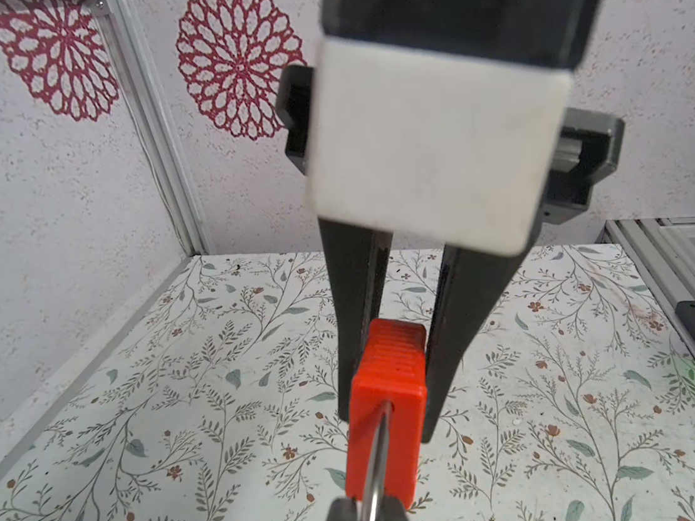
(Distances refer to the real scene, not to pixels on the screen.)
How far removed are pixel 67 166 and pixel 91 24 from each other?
0.204 m

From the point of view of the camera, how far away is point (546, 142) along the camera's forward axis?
0.174ft

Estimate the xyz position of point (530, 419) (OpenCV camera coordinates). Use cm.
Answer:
(17.7, 14.5, 39.4)

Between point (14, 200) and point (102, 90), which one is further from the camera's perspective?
point (102, 90)

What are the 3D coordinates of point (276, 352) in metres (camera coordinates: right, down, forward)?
(-0.090, 0.110, 0.530)

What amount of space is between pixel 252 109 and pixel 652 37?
1.881ft

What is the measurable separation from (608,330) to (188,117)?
685 mm

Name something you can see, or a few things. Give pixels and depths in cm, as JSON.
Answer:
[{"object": "red padlock", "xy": [389, 377], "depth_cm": 11.7}]

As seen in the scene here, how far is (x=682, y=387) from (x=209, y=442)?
0.478 metres

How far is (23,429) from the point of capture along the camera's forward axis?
496 mm

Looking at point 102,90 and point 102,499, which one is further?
point 102,90

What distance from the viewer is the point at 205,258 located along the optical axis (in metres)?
0.758

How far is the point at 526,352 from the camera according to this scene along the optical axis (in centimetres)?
46.5

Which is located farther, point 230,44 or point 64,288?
point 230,44

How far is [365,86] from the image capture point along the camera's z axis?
0.056 metres

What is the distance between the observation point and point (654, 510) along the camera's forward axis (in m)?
0.312

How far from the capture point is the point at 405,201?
0.061 m

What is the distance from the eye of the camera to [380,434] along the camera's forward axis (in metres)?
0.106
